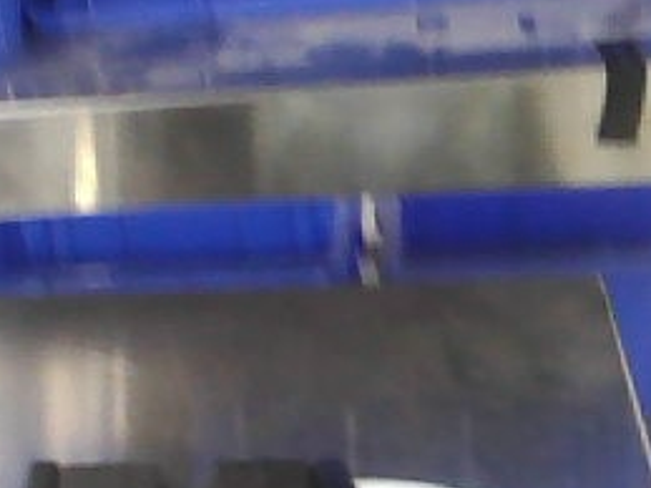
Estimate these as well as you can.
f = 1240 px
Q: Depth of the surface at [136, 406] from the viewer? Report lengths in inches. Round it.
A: 21 in
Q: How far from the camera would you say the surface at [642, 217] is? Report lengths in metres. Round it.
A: 1.25 m
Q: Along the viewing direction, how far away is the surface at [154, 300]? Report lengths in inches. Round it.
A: 24 in
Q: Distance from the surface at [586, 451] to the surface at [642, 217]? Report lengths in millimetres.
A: 782 mm
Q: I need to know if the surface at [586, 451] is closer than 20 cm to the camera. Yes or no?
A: no
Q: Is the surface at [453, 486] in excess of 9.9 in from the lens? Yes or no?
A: yes
